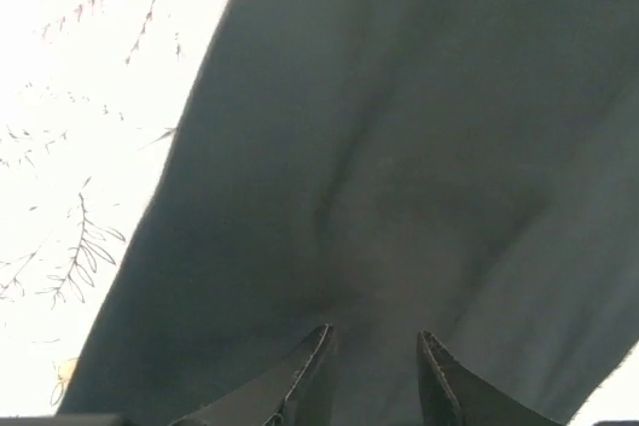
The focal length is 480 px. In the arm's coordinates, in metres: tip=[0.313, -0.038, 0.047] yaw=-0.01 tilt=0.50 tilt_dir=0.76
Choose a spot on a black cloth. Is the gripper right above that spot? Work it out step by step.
Black cloth: pixel (505, 173)
Where the gripper would land: (343, 293)
Offset right in the image ≈ 0.063 m
Offset up in the image ≈ 0.039 m
Image right, in the arm's axes = (cos(yaw), sin(yaw)) = (cos(-0.01), sin(-0.01)) = (1.000, -0.010)
Image up, in the arm's axes = (-sin(yaw), cos(yaw)) = (0.010, 1.000)
Move = offset right × image right + offset up × image up = 0.063 × (1.000, -0.010) + 0.039 × (0.010, 1.000) = (0.063, 0.038) m
Target = tip + move = (0.313, -0.038) + (0.063, 0.038) = (0.376, 0.000) m
Distance to move = √(0.063² + 0.038²) = 0.074 m
Lined up (within 0.02 m)? 0.074 ≥ 0.02, so no
